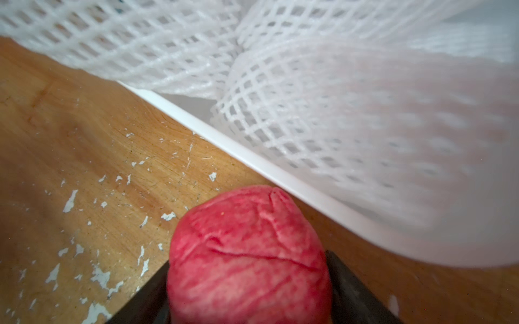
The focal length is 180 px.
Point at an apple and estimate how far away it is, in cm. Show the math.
Position in the image: (247, 252)
Edges: (169, 254), (324, 254)
Apparent span = 324 - 169 = 155 px
Actual span ≈ 6.2 cm
Distance from the camera = focal length · actual span / apparent span = 180 · 6.2 / 155 = 7.2 cm
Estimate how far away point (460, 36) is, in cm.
8.9
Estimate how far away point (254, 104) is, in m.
0.092
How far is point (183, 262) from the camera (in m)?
0.068
